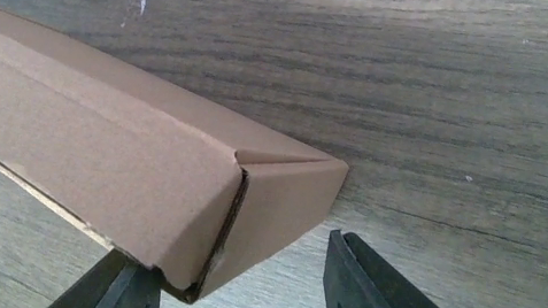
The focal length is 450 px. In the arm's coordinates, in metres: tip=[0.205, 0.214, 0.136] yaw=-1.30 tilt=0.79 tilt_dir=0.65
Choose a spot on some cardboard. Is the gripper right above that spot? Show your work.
Cardboard: pixel (190, 186)
Going straight down, the gripper lands at: (243, 259)
Error right in the picture ≈ -0.004 m
Error up in the picture ≈ 0.013 m
Picture right, in the arm's axes = (cos(yaw), sin(yaw)) = (cos(-1.30), sin(-1.30)) = (0.267, -0.964)
Picture up, in the arm's axes = (-sin(yaw), cos(yaw)) = (0.964, 0.267)
Move = error right · picture right + error up · picture up = -0.004 · (0.267, -0.964) + 0.013 · (0.964, 0.267) = (0.011, 0.007) m
Target = tip + move = (0.205, 0.214) + (0.011, 0.007) = (0.216, 0.221) m
Length of the move = √(0.011² + 0.007²) = 0.013 m
Lined up (within 0.02 m)? 0.013 < 0.02, so yes
